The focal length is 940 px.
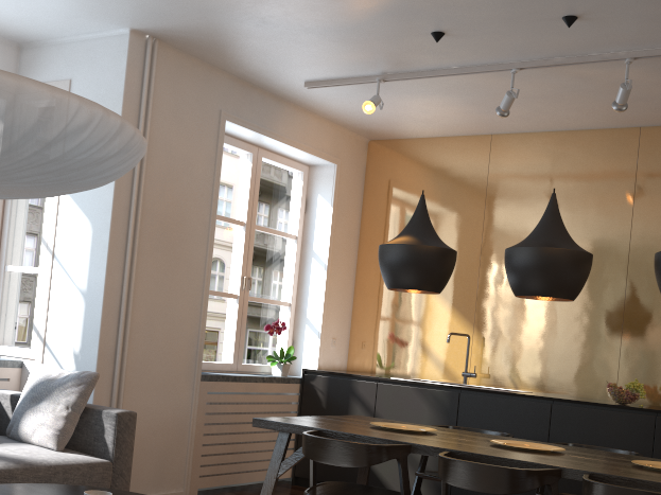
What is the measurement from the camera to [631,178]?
6.72 metres

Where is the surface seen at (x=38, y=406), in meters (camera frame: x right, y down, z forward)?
(-1.49, 0.81, 4.64)

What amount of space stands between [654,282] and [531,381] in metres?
1.08

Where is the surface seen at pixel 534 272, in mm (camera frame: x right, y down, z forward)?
(951, 124, 4493)

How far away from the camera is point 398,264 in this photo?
4.86m

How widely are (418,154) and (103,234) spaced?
3081mm

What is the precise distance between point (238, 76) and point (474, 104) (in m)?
1.60

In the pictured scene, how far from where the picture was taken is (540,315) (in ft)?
22.7

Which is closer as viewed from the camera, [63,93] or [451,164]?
[63,93]

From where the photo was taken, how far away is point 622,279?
665cm

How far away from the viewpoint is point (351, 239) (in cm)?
767

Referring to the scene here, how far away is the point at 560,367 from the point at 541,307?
0.45m

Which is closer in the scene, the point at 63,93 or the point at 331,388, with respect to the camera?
the point at 63,93

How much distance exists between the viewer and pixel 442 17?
4.90 m

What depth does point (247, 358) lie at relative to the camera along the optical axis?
5251cm

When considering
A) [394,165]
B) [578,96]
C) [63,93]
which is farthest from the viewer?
[394,165]

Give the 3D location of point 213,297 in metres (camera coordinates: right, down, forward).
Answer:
(-6.44, 2.75, 51.43)

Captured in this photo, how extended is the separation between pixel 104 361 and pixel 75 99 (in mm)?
3244

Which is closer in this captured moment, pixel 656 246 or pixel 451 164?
pixel 656 246

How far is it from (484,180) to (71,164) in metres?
5.13

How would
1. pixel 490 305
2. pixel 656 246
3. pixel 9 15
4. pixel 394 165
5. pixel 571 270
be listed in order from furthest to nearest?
pixel 394 165
pixel 490 305
pixel 656 246
pixel 9 15
pixel 571 270

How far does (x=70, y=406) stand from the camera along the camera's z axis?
15.1 ft

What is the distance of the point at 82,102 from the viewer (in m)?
2.31
